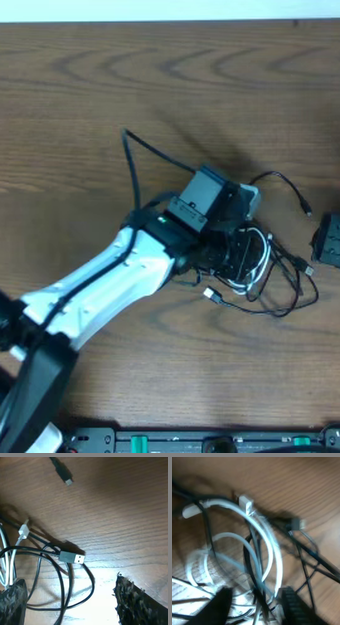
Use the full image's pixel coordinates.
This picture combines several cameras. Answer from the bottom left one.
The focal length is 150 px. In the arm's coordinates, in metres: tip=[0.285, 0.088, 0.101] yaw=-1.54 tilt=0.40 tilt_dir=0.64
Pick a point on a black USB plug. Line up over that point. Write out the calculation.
Black USB plug: pixel (72, 557)
Going straight down, the gripper lands at: (87, 557)
Error right in the image ≈ -0.020 m
Error up in the image ≈ 0.001 m
Image right, in the arm's axes = (cos(yaw), sin(yaw)) = (cos(-1.54), sin(-1.54)) = (0.031, -1.000)
Image up, in the arm's axes = (-sin(yaw), cos(yaw)) = (1.000, 0.031)
Move = error right × image right + error up × image up = -0.020 × (0.031, -1.000) + 0.001 × (1.000, 0.031) = (0.000, 0.020) m
New position = tip + move = (0.285, 0.088) + (0.000, 0.020) = (0.285, 0.108) m
Length of the move = √(0.000² + 0.020²) = 0.02000 m
Lined up already (within 0.02 m)? 0.02000 ≥ 0.02, so no
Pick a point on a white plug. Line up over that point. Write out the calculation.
White plug: pixel (23, 531)
Going straight down, the gripper lands at: (87, 557)
Error right in the image ≈ -0.084 m
Error up in the image ≈ 0.035 m
Image right, in the arm's axes = (cos(yaw), sin(yaw)) = (cos(-1.54), sin(-1.54)) = (0.031, -1.000)
Image up, in the arm's axes = (-sin(yaw), cos(yaw)) = (1.000, 0.031)
Move = error right × image right + error up × image up = -0.084 × (0.031, -1.000) + 0.035 × (1.000, 0.031) = (0.032, 0.085) m
New position = tip + move = (0.285, 0.088) + (0.032, 0.085) = (0.317, 0.173) m
Length of the move = √(0.032² + 0.085²) = 0.091 m
Lined up already (within 0.02 m)? 0.091 ≥ 0.02, so no
